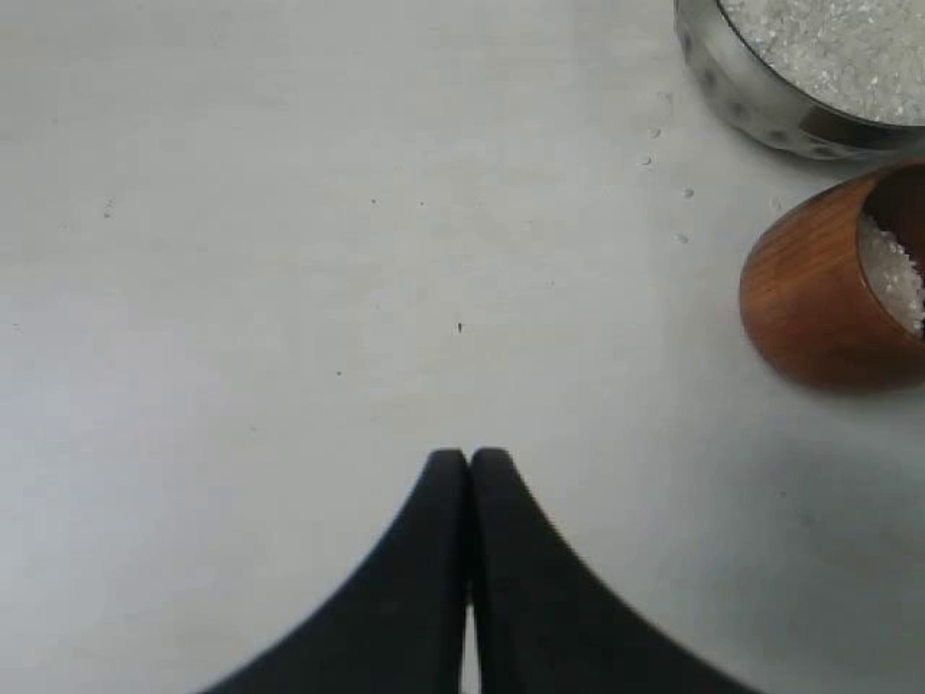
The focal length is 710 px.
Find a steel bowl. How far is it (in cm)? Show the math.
Location: (743, 87)
Edge pixels: (676, 32), (879, 157)
Size in pixels = √((879 − 676)² + (157 − 32)²) = 238 px
True size ≈ 9.0 cm
Distance from the camera = focal length × true size ÷ size in pixels = 710 × 9.0 ÷ 238 = 26.8 cm
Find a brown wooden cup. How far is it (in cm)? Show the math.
Location: (814, 317)
Edge pixels: (832, 188), (832, 388)
Size in pixels = 388 − 188 = 200 px
True size ≈ 6.9 cm
Distance from the camera = focal length × true size ÷ size in pixels = 710 × 6.9 ÷ 200 = 24.5 cm
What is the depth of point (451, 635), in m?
0.070
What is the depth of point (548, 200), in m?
0.294
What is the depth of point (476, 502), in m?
0.096
